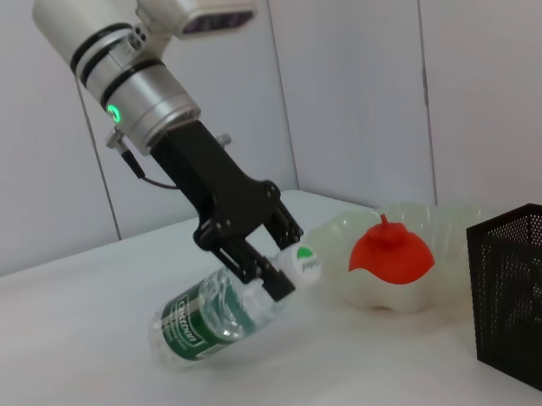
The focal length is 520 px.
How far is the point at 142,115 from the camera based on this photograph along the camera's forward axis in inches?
14.46

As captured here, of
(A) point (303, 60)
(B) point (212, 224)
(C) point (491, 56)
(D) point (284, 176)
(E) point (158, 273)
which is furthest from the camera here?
(D) point (284, 176)

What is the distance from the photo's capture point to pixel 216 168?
0.368m

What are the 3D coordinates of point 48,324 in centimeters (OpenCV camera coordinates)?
(-25.9, 14.2, 62.0)

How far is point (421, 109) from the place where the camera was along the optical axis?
69.0 cm

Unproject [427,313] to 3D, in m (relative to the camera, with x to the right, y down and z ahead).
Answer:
(0.147, 0.104, 0.496)

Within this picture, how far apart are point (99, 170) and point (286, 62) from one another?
1.260ft

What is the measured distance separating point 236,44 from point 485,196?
1.742ft

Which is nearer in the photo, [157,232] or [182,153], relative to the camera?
[182,153]

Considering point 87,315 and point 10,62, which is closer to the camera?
point 87,315

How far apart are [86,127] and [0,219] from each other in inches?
7.75

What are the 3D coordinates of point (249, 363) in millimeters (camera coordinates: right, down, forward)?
(-19, 142, 465)

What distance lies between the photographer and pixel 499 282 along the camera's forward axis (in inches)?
14.61

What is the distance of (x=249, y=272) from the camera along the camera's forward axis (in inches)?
14.23

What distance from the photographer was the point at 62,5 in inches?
14.33

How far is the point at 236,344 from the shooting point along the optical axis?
0.500 meters

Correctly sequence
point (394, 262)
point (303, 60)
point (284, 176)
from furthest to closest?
point (284, 176)
point (303, 60)
point (394, 262)

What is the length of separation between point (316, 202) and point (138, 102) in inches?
23.14

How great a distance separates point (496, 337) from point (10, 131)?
0.746 metres

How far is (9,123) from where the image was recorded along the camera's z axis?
821 millimetres

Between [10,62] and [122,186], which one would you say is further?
[122,186]

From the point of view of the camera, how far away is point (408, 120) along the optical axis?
718 millimetres

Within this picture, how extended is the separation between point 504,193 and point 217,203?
398mm
